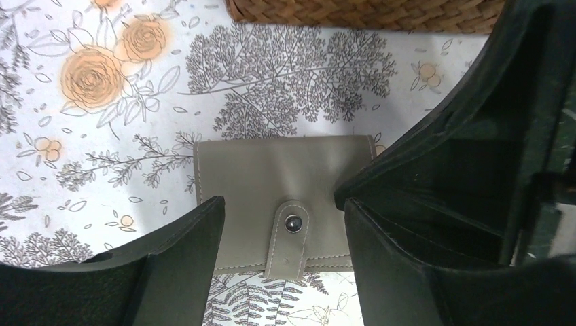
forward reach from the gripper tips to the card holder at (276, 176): 2 centimeters
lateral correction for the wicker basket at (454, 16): right
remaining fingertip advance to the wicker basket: 9 centimeters
